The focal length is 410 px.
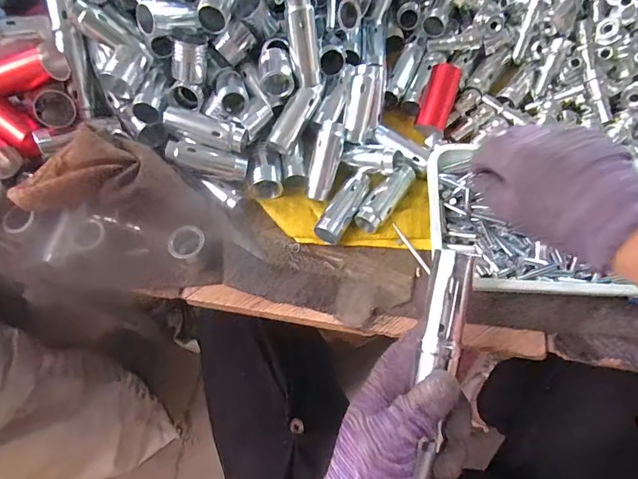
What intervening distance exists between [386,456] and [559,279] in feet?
0.606

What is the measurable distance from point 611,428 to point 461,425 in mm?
332

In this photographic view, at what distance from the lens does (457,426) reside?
0.848 ft

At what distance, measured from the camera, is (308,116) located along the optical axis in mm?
376

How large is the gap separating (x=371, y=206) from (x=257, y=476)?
0.917 ft

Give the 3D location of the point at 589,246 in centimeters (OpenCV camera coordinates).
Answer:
(16.4, 0.4, 24.7)

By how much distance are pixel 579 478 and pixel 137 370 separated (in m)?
0.757

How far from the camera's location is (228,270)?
0.343 meters

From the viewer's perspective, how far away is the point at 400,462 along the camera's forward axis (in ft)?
0.751

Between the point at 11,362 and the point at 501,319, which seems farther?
the point at 11,362

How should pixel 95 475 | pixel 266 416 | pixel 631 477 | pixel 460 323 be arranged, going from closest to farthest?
1. pixel 460 323
2. pixel 266 416
3. pixel 631 477
4. pixel 95 475

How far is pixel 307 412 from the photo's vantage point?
42.8cm

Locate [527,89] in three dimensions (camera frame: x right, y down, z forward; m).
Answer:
(0.212, -0.153, 0.416)

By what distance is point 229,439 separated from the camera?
1.381 ft

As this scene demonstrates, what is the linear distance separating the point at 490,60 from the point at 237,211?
0.306m

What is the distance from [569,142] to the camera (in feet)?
0.819

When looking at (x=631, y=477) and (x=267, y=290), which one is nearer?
(x=267, y=290)

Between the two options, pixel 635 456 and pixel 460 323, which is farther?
pixel 635 456

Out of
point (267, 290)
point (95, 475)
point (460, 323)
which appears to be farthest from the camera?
point (95, 475)

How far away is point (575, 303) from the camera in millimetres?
332

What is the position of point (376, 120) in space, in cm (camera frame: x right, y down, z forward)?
(5.6, -11.4, 39.3)

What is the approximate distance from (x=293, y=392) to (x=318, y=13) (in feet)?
1.210

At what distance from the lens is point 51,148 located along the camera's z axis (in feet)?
1.154
